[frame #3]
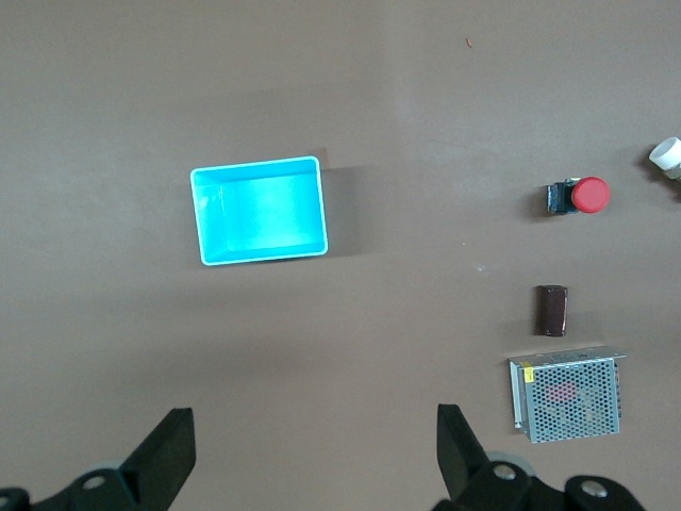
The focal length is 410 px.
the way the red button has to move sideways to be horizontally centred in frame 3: left.
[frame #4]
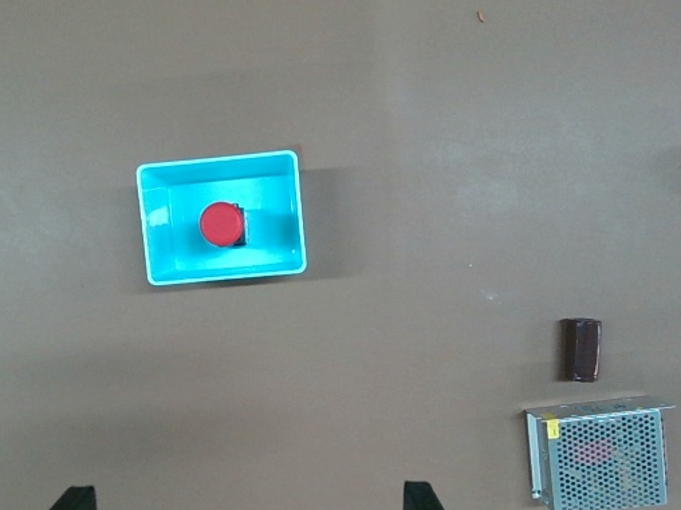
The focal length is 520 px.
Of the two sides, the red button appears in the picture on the left.
